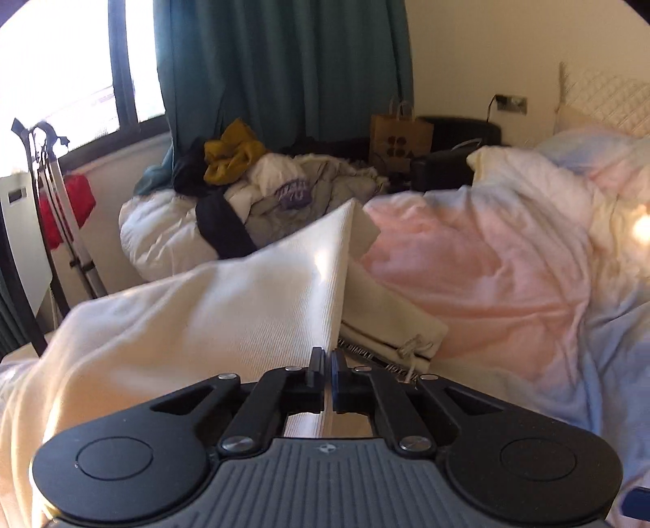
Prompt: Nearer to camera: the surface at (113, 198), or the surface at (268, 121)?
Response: The surface at (113, 198) sits closer.

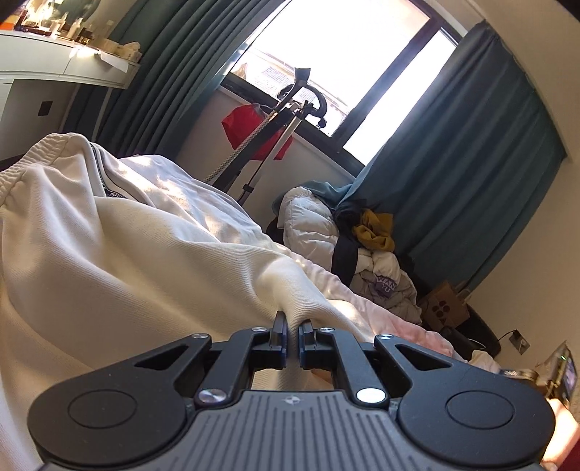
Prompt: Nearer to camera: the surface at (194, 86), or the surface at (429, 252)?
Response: The surface at (194, 86) sits closer.

